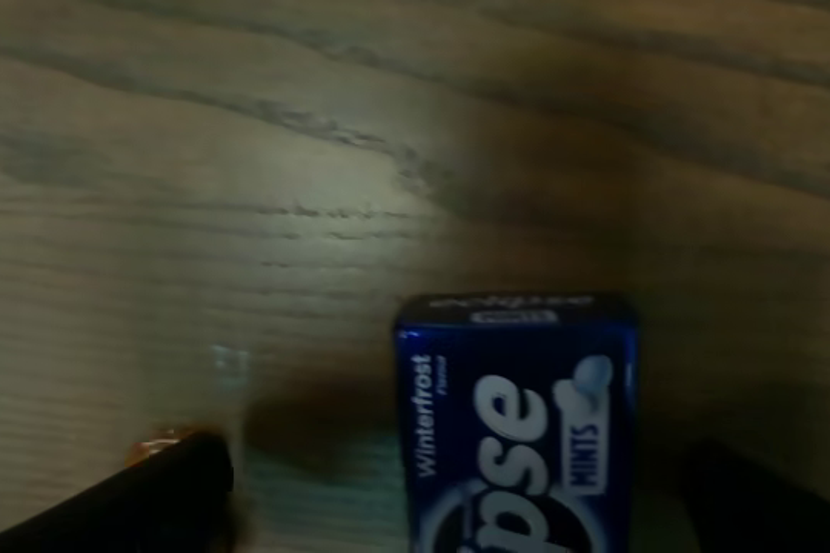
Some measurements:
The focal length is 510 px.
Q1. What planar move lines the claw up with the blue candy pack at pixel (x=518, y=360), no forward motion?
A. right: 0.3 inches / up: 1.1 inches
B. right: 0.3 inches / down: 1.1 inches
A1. A

